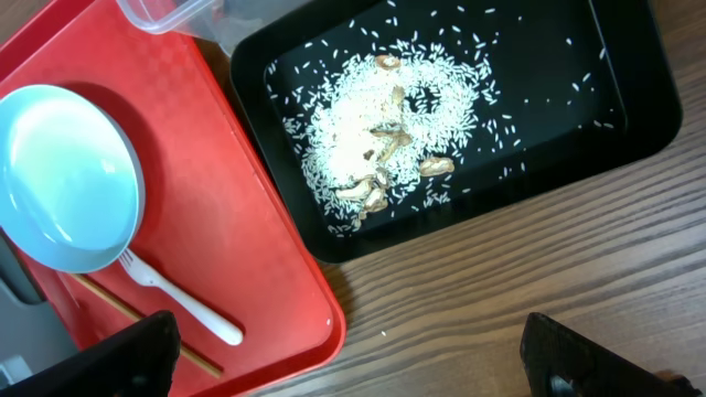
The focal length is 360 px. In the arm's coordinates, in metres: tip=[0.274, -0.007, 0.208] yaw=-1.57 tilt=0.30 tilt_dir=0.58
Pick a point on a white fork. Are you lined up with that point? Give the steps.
White fork: at (146, 276)
Going straight down, the gripper lands at: (393, 194)
Gap right in the image ≈ -0.249 m
Gap up in the image ≈ -0.094 m
Image right, in the arm's axes = (cos(yaw), sin(yaw)) = (cos(-1.57), sin(-1.57)) = (0.001, -1.000)
Image up, in the arm's axes = (-sin(yaw), cos(yaw)) = (1.000, 0.001)
Move = gap right × image right + gap up × image up = -0.249 × (0.001, -1.000) + (-0.094) × (1.000, 0.001) = (-0.094, 0.249) m
Target = tip + move = (0.274, -0.007) + (-0.094, 0.249) = (0.180, 0.242) m
Distance to move = √((-0.094)² + 0.249²) = 0.266 m
Lined up (within 0.02 m)? 0.266 ≥ 0.02, so no
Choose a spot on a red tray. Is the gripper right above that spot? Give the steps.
Red tray: at (218, 242)
Going straight down, the gripper lands at: (393, 194)
Gap right in the image ≈ -0.167 m
Gap up in the image ≈ -0.054 m
Image right, in the arm's axes = (cos(yaw), sin(yaw)) = (cos(-1.57), sin(-1.57)) = (0.001, -1.000)
Image up, in the arm's axes = (-sin(yaw), cos(yaw)) = (1.000, 0.001)
Move = gap right × image right + gap up × image up = -0.167 × (0.001, -1.000) + (-0.054) × (1.000, 0.001) = (-0.054, 0.167) m
Target = tip + move = (0.274, -0.007) + (-0.054, 0.167) = (0.220, 0.160) m
Distance to move = √((-0.054)² + 0.167²) = 0.176 m
Lined up (within 0.02 m)? 0.176 ≥ 0.02, so no
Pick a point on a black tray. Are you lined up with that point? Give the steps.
Black tray: at (567, 152)
Going straight down, the gripper lands at: (393, 194)
Gap right in the image ≈ 0.133 m
Gap up in the image ≈ 0.036 m
Image right, in the arm's axes = (cos(yaw), sin(yaw)) = (cos(-1.57), sin(-1.57)) = (0.001, -1.000)
Image up, in the arm's axes = (-sin(yaw), cos(yaw)) = (1.000, 0.001)
Move = gap right × image right + gap up × image up = 0.133 × (0.001, -1.000) + 0.036 × (1.000, 0.001) = (0.036, -0.133) m
Target = tip + move = (0.274, -0.007) + (0.036, -0.133) = (0.310, -0.140) m
Distance to move = √(0.036² + (-0.133)²) = 0.138 m
Lined up (within 0.02 m)? 0.138 ≥ 0.02, so no
